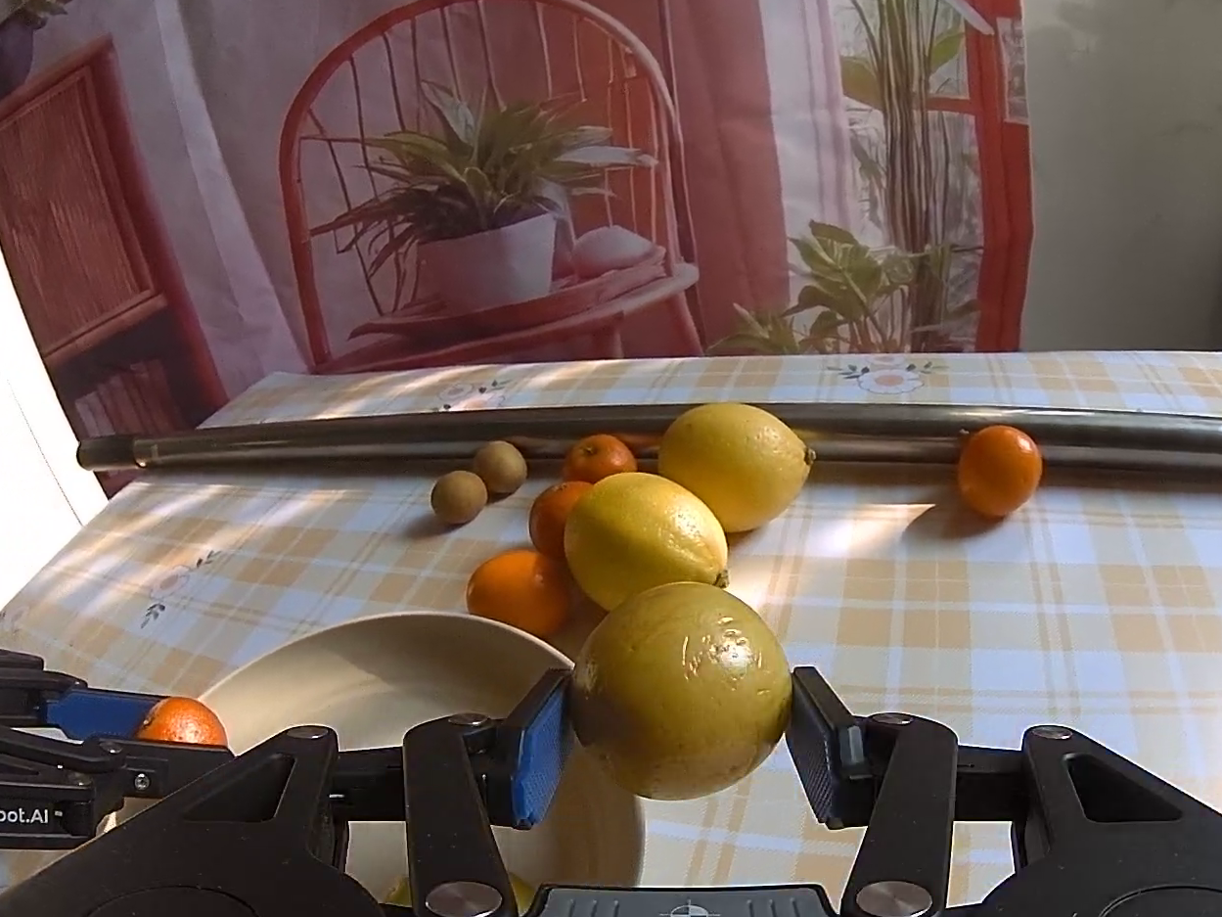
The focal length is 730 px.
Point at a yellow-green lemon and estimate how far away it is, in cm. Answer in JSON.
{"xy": [681, 688], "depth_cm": 11.7}
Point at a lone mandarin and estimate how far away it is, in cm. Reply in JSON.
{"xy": [999, 468], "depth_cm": 27.9}
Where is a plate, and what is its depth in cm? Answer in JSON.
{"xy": [373, 664], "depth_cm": 25.8}
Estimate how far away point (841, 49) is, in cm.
67.5
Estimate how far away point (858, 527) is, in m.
0.305
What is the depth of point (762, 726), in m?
0.120
